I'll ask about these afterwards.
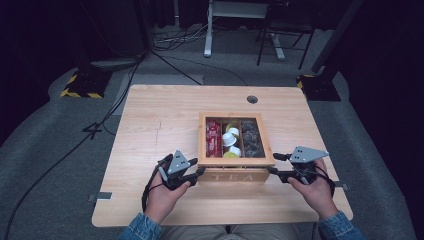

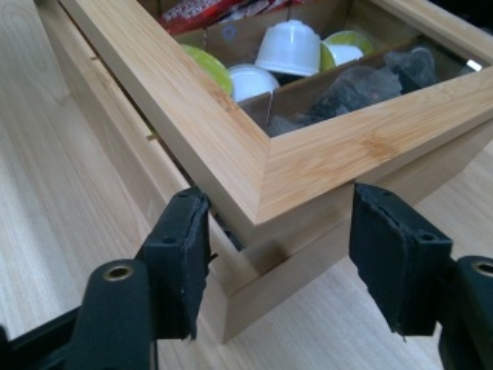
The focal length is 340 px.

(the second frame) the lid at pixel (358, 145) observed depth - 11.1 cm
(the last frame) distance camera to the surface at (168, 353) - 16.5 cm
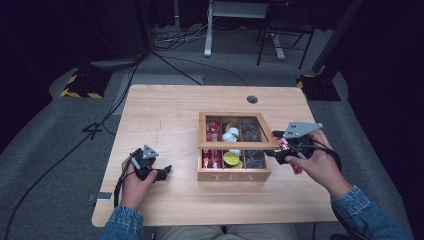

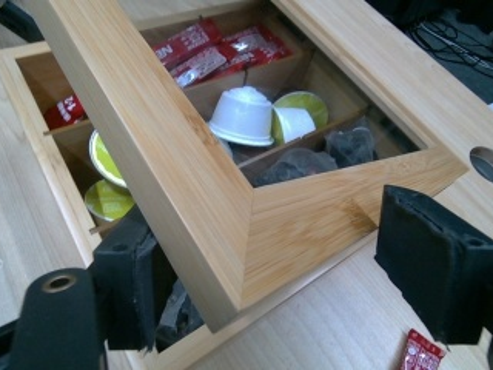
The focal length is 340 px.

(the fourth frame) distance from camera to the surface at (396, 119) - 24.3 cm
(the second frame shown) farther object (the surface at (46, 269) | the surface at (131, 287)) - The surface at (46, 269)
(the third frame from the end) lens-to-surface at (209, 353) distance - 16.7 cm
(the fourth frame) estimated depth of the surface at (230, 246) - 7.5 cm
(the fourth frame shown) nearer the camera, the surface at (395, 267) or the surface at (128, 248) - The surface at (128, 248)
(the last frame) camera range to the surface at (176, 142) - 8.7 cm
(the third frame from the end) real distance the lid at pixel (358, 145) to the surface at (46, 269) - 17.5 cm
